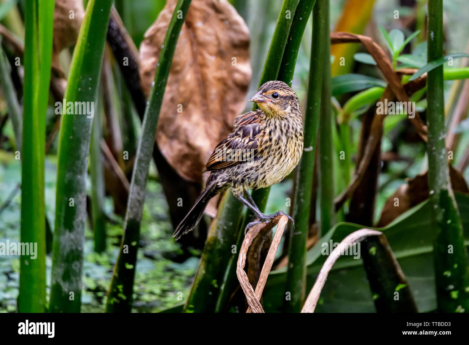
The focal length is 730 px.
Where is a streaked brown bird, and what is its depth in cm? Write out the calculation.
Location: (254, 152)
Opposite edges: (178, 238), (295, 93)
Size in pixels = sqrt((295 - 178)**2 + (238 - 93)**2) = 186 px
True size ~ 16.5 cm
Distance = focal length * true size / size in pixels = 730 * 16.5 / 186 = 64.8 cm
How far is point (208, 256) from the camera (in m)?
0.75
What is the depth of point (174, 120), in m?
0.79
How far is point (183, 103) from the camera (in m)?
0.79
